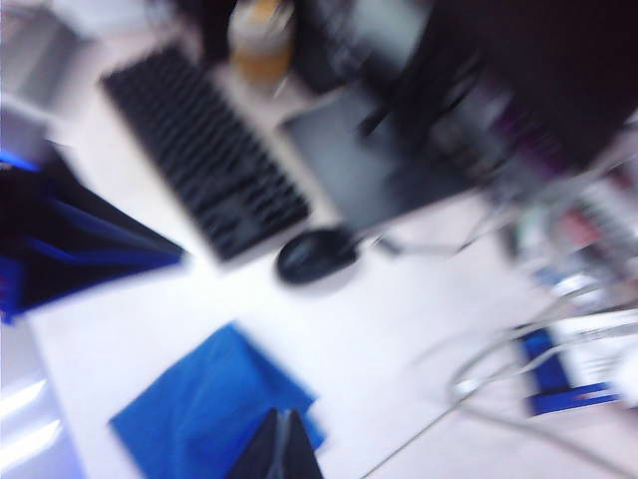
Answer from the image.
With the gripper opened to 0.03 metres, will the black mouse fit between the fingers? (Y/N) N
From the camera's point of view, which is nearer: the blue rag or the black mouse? the blue rag
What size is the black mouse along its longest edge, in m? 0.105 metres
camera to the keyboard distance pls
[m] 0.602 metres
